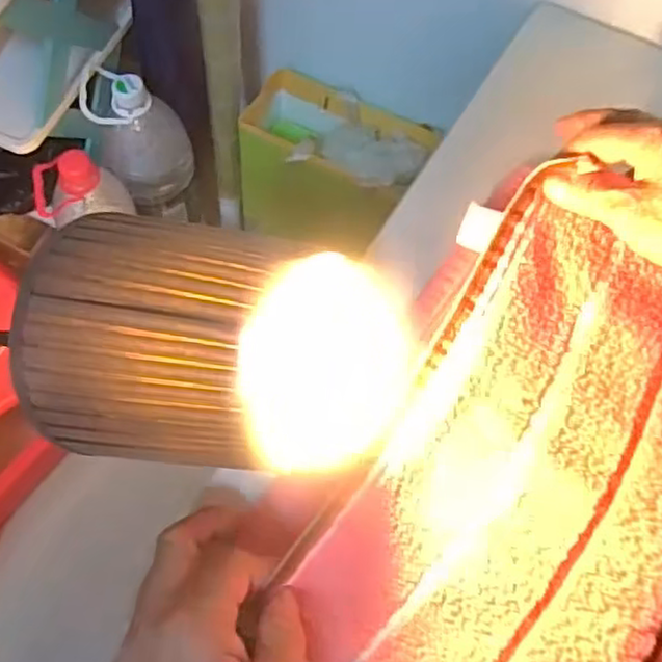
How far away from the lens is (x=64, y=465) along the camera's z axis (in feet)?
2.65

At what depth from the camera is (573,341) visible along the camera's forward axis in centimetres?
45.7

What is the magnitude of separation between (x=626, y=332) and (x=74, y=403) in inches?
12.57

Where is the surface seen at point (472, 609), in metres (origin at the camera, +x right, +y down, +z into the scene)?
(0.066, 0.137, 0.402)

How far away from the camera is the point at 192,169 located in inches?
31.37

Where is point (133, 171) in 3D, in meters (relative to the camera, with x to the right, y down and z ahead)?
(-0.221, -0.178, 0.751)

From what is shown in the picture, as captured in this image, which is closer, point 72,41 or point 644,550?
point 644,550

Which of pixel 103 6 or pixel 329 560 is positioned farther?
pixel 103 6

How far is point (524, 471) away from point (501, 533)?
37 mm

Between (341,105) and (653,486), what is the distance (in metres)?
0.50

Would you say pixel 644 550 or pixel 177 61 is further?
pixel 177 61

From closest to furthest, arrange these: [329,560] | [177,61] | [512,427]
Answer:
[329,560], [512,427], [177,61]

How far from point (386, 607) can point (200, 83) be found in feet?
1.79

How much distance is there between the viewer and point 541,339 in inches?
17.83

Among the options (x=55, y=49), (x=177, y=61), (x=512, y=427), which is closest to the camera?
(x=512, y=427)

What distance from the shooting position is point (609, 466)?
0.43m

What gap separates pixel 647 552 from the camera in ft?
1.35

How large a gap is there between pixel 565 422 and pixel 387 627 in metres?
0.15

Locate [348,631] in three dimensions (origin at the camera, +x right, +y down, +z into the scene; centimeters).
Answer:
(0.4, 14.7, 38.6)

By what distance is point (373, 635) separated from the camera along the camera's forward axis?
39.0 centimetres

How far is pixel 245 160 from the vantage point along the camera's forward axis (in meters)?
0.79

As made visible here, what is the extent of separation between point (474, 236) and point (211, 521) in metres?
0.24

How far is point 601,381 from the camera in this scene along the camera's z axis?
45.1 centimetres
